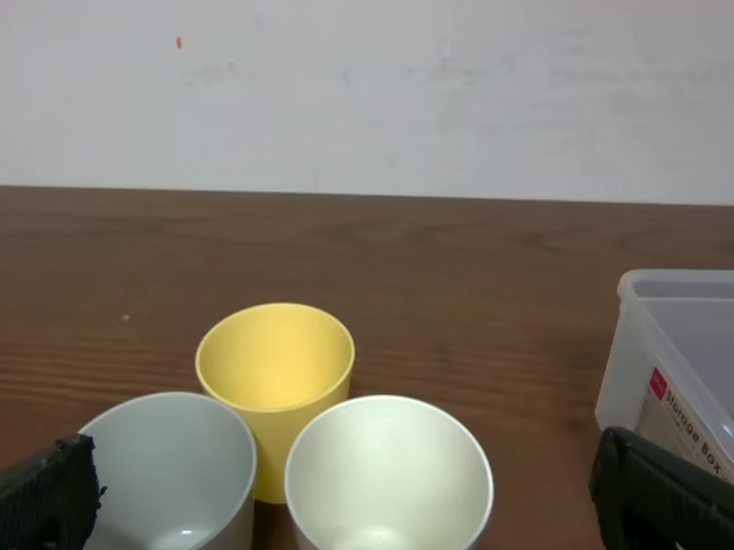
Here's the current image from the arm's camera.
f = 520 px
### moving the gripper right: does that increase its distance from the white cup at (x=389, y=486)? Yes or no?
no

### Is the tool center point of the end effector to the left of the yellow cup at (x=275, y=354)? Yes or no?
no

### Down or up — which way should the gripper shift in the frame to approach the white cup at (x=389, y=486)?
down

